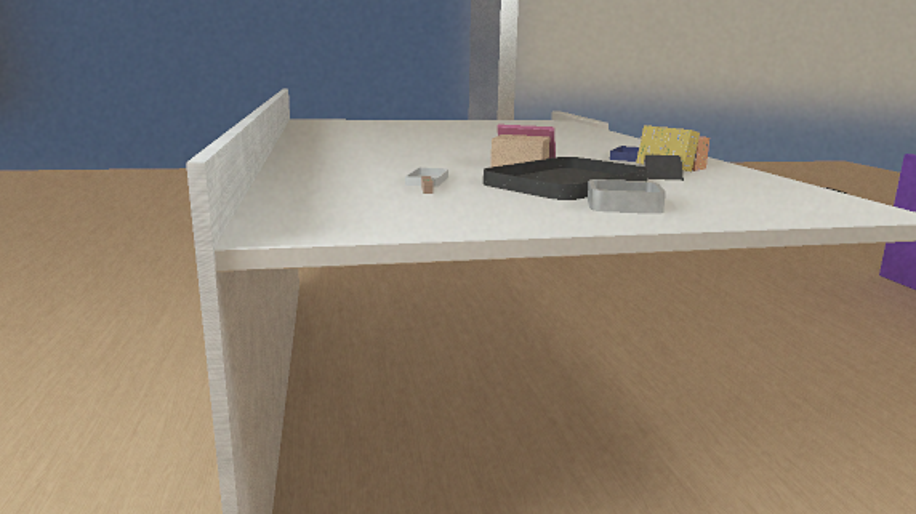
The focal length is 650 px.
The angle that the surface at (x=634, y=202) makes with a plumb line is 0 degrees.
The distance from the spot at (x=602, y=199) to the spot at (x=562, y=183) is 229 mm.
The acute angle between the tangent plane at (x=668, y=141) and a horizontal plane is 78 degrees.
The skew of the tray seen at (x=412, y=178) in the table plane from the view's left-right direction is 80 degrees.
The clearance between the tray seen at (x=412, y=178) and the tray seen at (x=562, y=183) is 77 mm.
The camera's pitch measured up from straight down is 73 degrees.
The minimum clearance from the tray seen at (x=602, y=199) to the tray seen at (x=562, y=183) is 11 mm.
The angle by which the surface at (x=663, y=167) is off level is 33 degrees.
